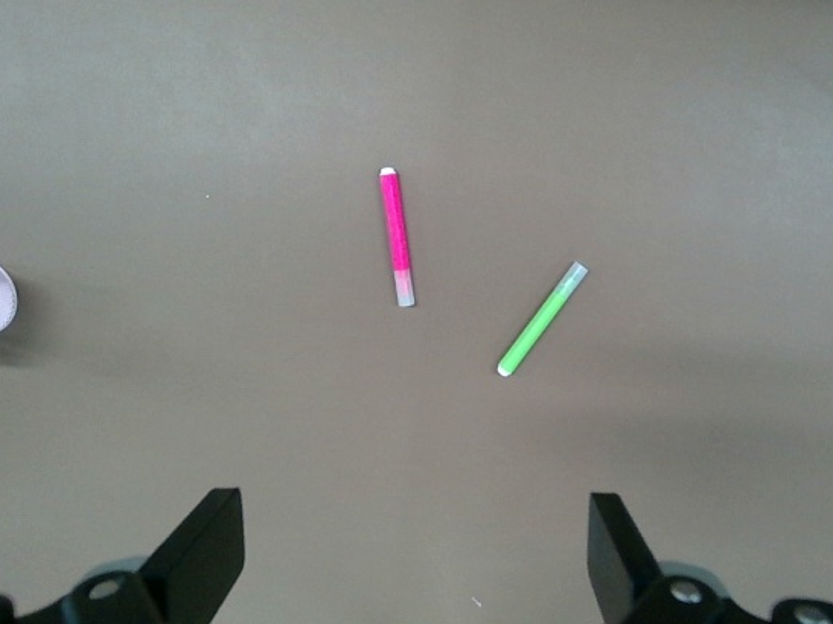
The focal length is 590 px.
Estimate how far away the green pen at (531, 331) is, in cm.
57.7
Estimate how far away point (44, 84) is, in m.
0.554
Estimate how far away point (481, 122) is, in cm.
55.0
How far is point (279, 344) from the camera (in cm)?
58.9
